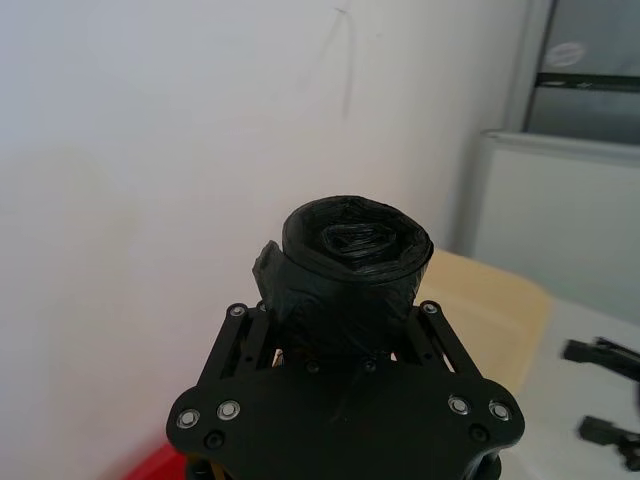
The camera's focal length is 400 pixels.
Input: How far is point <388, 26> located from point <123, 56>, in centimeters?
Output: It's about 33.6 centimeters.
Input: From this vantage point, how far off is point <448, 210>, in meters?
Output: Looks like 0.880 meters.
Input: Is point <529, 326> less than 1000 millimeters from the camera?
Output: Yes.
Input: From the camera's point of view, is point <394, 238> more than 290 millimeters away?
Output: No.
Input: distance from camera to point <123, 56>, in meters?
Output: I'd say 0.244 meters.
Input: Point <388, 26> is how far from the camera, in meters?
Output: 0.468 meters or so.
